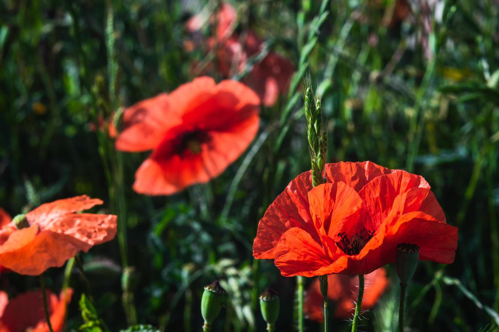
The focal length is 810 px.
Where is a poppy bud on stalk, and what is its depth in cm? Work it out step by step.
Pixel: (406, 261)
Opposite edges: (404, 285), (408, 243)
Size in pixels = √((408 − 404)² + (285 − 243)²) = 42 px
True size ≈ 1.4 cm
Distance from the camera = focal length × true size ÷ size in pixels = 810 × 1.4 ÷ 42 = 27.0 cm
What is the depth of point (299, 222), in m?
0.303
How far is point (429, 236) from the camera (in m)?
0.290
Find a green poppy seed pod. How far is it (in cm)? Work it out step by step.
Pixel: (212, 302)
Opposite edges: (205, 330), (217, 280)
Size in pixels = √((217 − 205)² + (330 − 280)²) = 51 px
True size ≈ 2.0 cm
Distance from the camera = focal length × true size ÷ size in pixels = 810 × 2.0 ÷ 51 = 31.8 cm
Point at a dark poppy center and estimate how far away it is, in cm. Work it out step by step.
Pixel: (354, 242)
Opposite edges: (339, 247), (373, 234)
Size in pixels = √((373 − 339)² + (247 − 234)²) = 36 px
True size ≈ 1.4 cm
Distance from the camera = focal length × true size ÷ size in pixels = 810 × 1.4 ÷ 36 = 31.5 cm
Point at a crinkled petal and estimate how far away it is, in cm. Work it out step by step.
Pixel: (397, 234)
Opposite edges: (321, 270), (456, 228)
Size in pixels = √((456 − 321)² + (270 − 228)²) = 141 px
True size ≈ 5.0 cm
Distance from the camera = focal length × true size ÷ size in pixels = 810 × 5.0 ÷ 141 = 28.7 cm
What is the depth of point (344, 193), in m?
0.288
